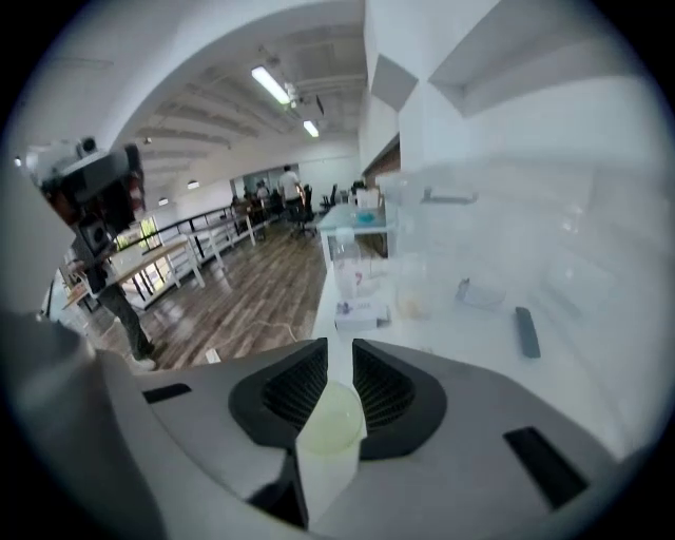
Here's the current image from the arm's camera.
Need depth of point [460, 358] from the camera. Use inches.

8.5

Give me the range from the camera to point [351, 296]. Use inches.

14.8

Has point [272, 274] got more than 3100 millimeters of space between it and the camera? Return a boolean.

False

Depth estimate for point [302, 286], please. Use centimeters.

184.7

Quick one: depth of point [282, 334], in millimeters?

1243

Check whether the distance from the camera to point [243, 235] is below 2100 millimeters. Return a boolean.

False

